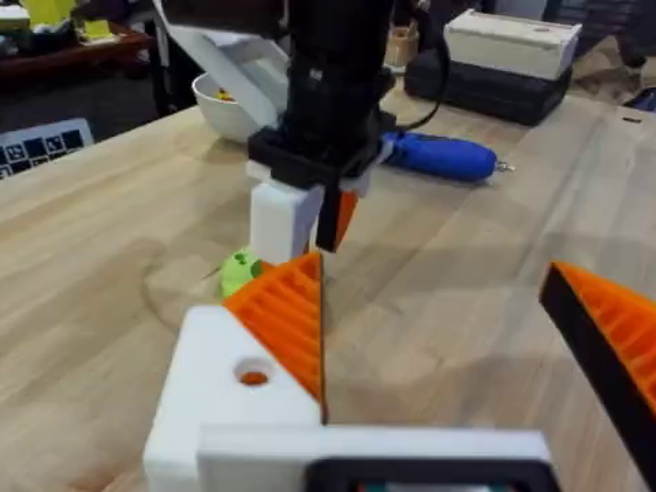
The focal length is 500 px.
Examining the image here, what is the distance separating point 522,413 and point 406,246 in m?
0.20

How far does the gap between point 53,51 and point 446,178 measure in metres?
1.26

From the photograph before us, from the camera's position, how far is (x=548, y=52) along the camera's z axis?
76.4cm

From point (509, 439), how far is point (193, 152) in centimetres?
61.0

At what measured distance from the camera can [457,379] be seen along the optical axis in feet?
1.20

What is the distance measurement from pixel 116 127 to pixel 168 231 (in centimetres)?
271.2

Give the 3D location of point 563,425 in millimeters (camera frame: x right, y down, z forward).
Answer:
(159, 122, 340)

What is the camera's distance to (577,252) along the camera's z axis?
19.95 inches

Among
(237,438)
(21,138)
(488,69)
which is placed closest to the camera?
(237,438)

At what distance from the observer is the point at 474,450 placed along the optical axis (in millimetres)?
103

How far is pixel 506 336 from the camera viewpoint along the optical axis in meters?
0.40

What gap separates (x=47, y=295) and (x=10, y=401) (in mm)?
109

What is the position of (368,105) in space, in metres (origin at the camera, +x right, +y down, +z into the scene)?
(0.024, -0.085, 0.305)

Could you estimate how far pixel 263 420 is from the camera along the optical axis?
0.12m

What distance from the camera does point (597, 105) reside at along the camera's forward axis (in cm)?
86.7

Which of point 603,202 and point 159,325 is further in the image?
point 603,202

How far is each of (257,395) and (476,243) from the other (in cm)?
42.2

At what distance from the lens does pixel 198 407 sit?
11.9cm

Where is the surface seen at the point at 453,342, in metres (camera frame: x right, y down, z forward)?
(0.099, 0.077, 0.397)

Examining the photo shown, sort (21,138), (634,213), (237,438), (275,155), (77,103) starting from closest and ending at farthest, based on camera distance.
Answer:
(237,438), (275,155), (634,213), (21,138), (77,103)

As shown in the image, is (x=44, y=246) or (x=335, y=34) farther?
(x=44, y=246)

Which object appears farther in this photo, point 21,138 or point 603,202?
point 21,138

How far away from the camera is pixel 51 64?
4.371ft
